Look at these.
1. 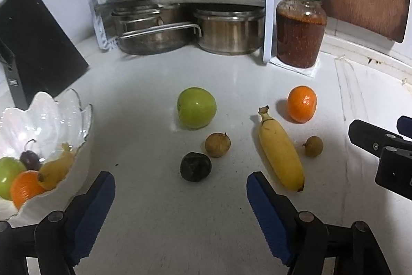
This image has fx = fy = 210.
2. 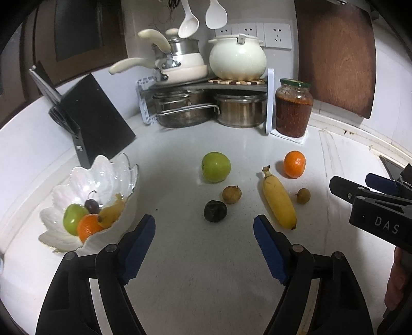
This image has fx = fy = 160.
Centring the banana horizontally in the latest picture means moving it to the left.
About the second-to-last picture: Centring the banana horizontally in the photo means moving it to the left.
